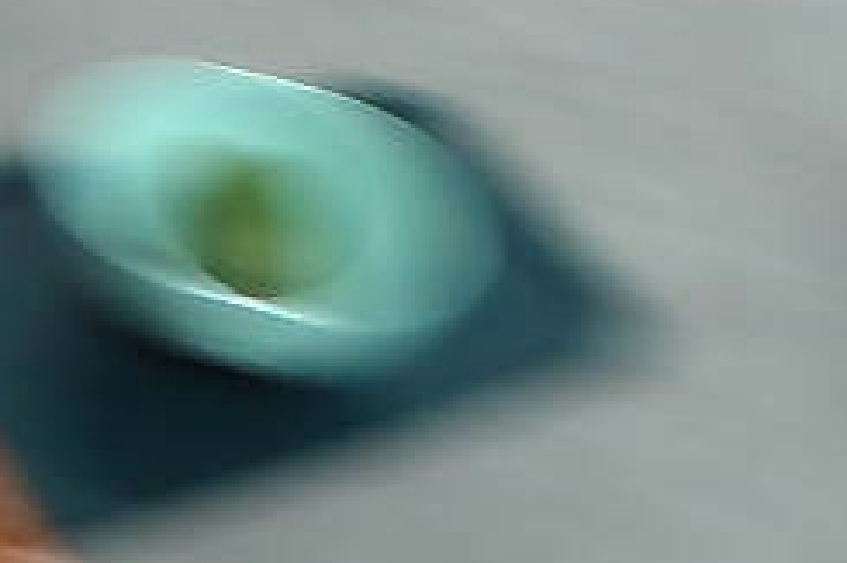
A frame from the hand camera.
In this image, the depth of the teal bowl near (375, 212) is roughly 545 mm.
